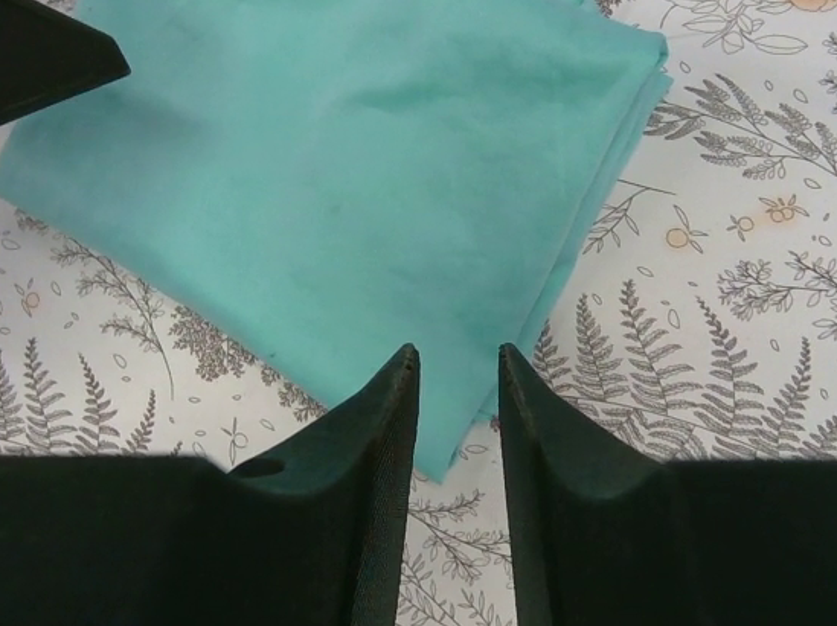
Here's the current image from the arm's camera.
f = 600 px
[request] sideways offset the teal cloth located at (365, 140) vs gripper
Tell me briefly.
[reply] 3.9 cm to the left or so.
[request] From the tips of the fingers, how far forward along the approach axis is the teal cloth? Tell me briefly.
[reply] 11.9 cm along the approach axis.
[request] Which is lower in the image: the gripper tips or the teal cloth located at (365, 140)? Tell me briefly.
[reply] In the image, the gripper tips appear lower than the teal cloth located at (365, 140).
